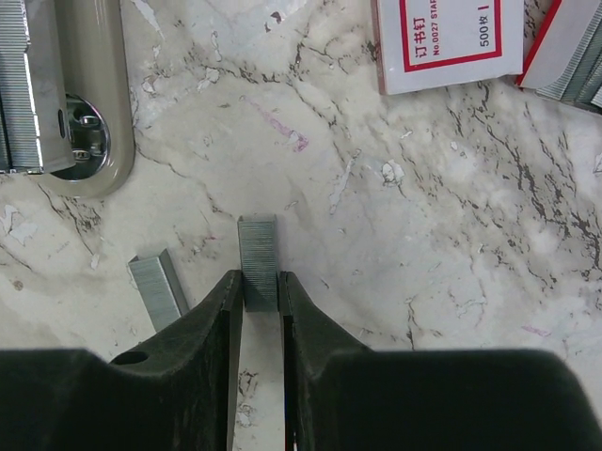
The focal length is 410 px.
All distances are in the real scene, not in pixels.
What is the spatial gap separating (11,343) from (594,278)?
22.8cm

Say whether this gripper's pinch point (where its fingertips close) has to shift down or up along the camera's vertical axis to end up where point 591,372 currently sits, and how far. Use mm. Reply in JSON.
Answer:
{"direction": "down", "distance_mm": 37}

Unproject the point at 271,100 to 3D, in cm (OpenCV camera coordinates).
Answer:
(-1.0, -4.1, 13.2)

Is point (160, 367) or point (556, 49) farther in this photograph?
point (556, 49)

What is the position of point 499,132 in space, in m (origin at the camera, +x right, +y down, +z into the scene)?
(0.064, -0.030, 0.135)

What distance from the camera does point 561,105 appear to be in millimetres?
132

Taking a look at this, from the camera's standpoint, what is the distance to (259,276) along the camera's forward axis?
0.15 meters

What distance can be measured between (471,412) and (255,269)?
0.12 m

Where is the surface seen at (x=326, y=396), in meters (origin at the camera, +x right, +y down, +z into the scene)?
(0.002, 0.017, 0.040)

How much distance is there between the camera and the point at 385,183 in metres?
0.14

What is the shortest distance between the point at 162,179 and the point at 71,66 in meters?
0.04

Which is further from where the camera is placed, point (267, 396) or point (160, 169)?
point (267, 396)

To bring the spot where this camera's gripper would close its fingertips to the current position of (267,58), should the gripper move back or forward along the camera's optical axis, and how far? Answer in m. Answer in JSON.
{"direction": "back", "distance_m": 0.020}

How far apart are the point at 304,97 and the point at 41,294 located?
0.418 ft

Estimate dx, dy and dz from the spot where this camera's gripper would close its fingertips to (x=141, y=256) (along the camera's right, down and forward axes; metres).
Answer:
(-0.046, -0.008, 0.002)

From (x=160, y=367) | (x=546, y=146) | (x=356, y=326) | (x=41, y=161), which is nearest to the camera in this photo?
(x=160, y=367)

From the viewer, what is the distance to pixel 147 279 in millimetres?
145

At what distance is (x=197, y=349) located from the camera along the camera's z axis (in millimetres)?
77

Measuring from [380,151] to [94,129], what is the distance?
9.3 cm

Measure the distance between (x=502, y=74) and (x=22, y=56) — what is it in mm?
131

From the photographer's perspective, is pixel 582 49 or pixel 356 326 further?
pixel 356 326

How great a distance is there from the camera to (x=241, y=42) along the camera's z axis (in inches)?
5.00

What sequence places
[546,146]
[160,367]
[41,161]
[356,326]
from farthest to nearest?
[356,326], [546,146], [41,161], [160,367]

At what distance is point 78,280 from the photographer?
15.4 cm

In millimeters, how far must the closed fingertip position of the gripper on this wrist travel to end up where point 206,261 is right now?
22

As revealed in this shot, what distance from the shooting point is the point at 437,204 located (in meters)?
0.14

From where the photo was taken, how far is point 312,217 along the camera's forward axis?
0.14 m
